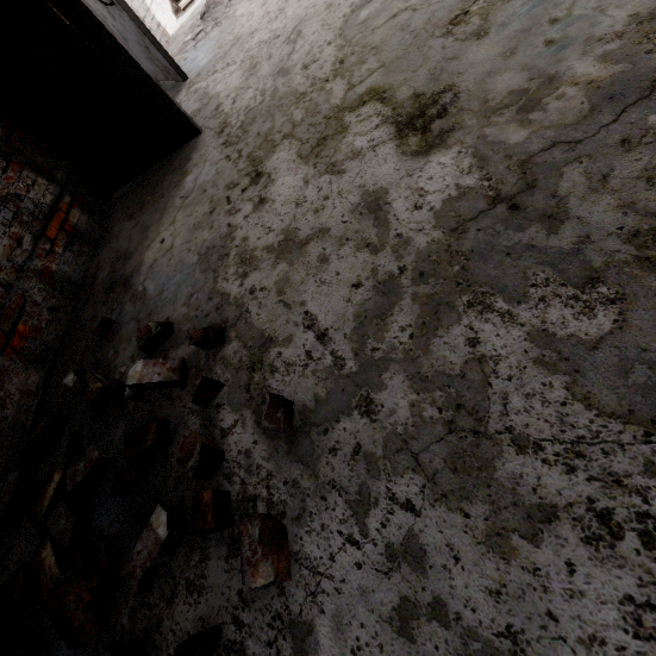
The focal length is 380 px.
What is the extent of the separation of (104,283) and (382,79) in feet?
7.96

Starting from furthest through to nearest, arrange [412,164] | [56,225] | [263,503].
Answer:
1. [56,225]
2. [412,164]
3. [263,503]

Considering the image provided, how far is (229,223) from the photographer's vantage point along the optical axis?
7.69 feet

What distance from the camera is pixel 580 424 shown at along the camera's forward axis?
1.03m

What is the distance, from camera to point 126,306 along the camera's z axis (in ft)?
8.30

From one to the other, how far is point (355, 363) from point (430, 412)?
34 centimetres

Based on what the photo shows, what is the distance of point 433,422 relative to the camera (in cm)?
122

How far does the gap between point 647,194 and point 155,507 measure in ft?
6.83

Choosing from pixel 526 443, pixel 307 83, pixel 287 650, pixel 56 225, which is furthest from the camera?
pixel 56 225

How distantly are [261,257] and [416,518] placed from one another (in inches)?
56.2

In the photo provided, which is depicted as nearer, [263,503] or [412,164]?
[263,503]

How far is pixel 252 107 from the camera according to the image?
9.61 ft

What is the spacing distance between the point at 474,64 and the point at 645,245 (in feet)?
4.25

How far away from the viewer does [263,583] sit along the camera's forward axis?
1167mm

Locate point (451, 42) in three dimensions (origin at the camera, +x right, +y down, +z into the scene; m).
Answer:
(0.67, -1.55, 2.02)

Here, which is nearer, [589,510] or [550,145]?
[589,510]

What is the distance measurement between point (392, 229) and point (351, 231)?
0.68 ft

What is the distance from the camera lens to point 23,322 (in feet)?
8.56

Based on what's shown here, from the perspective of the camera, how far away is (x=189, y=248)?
2.45m

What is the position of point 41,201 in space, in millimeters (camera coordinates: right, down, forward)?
(-2327, -1026, 2978)

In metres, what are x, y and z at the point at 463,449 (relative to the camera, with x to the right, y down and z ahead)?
(0.39, 0.35, 1.14)

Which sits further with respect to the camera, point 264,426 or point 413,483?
point 264,426

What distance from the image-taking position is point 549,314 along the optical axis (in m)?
1.18
